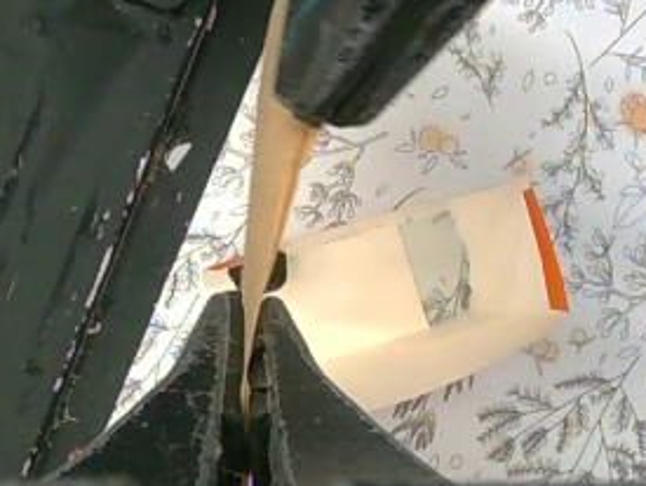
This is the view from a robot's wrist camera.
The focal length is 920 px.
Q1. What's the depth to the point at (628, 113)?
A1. 0.472m, roughly.

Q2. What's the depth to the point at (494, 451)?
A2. 0.454m, roughly.

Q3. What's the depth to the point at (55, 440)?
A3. 0.437m, roughly.

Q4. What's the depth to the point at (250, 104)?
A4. 0.453m, roughly.

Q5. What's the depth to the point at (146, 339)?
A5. 0.442m, roughly.

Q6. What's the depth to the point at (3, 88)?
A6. 0.438m, roughly.

